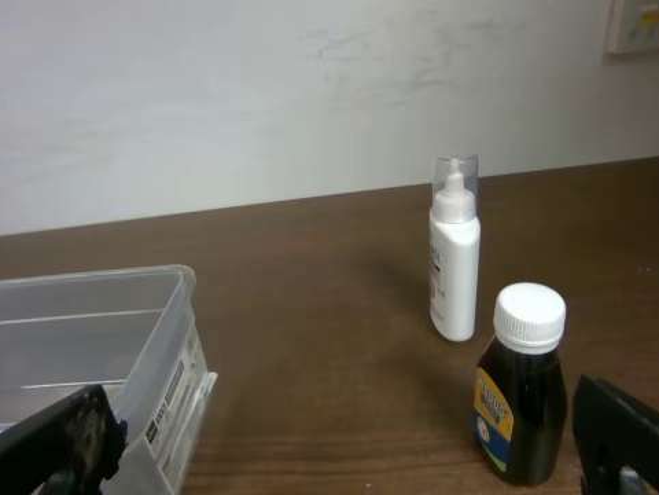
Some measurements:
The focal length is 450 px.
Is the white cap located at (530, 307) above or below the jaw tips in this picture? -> In the picture, the white cap located at (530, 307) is above the jaw tips.
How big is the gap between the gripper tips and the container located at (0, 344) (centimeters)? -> Around 35.3cm, I'd say.
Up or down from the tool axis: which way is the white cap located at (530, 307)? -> It's down in the gripper's frame.
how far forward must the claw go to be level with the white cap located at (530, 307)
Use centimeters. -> Still 10.2cm.
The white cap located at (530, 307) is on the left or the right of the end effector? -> From what I can see, right.
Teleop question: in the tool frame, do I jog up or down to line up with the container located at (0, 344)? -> Go down.
